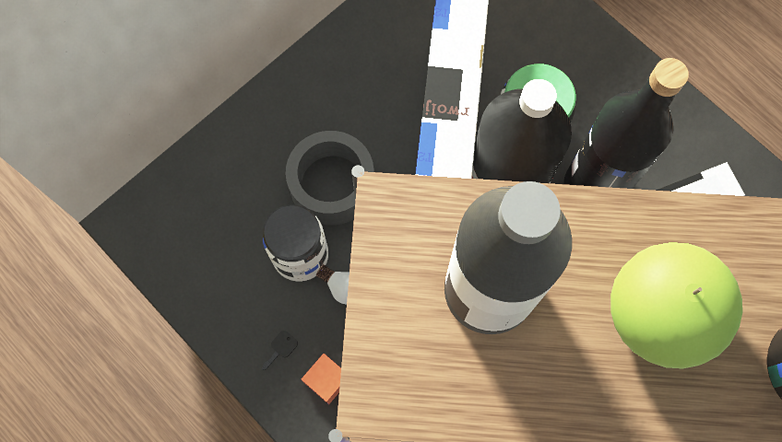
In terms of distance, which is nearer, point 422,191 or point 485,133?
point 422,191

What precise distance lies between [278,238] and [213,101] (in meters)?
0.40

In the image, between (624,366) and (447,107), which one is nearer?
(624,366)

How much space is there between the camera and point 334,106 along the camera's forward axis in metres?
1.08

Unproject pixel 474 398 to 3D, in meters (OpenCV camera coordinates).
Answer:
(0.058, 0.123, 0.593)

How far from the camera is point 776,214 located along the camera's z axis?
0.63m

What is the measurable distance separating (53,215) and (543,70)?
1314 mm

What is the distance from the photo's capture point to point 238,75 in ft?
4.07

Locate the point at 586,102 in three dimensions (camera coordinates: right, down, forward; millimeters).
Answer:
(247, -150, 1081)

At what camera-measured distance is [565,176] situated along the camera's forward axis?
3.414 feet

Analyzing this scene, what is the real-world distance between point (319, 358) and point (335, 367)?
0.067ft

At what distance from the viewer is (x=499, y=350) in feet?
1.98

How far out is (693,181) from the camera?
1.01 meters

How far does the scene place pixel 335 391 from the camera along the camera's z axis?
0.94m

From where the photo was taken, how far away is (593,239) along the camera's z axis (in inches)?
24.66

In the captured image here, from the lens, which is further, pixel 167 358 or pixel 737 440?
pixel 167 358

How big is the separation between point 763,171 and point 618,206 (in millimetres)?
513
